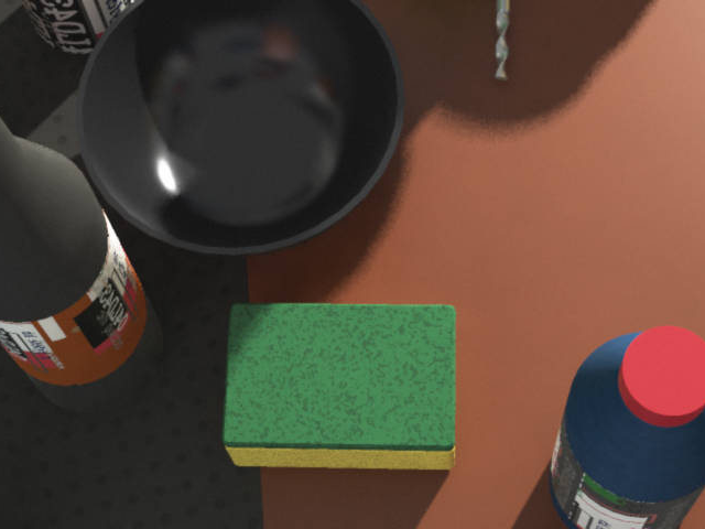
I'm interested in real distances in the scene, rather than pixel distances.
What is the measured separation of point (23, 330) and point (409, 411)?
15.5 cm

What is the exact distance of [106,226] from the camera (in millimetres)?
546

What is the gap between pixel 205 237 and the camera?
65.0cm

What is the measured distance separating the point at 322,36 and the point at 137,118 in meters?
0.091

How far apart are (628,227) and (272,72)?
176mm

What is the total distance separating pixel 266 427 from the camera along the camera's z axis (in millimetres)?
598

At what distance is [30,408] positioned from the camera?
0.645m

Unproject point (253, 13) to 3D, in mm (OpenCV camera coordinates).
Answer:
(-45, -113, 681)

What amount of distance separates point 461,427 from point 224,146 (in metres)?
0.168

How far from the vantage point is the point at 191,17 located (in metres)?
0.677

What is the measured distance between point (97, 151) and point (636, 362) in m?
0.269

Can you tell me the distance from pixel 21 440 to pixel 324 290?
0.145 meters

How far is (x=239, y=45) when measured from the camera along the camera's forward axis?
0.689 metres

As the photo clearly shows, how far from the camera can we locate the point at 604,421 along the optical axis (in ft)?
1.661

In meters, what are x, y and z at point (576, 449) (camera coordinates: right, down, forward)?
(0.078, 0.064, 0.524)

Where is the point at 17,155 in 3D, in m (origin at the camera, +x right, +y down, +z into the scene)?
(-0.107, -0.035, 0.480)

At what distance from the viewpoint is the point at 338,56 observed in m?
0.676

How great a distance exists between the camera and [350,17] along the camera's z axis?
2.164ft
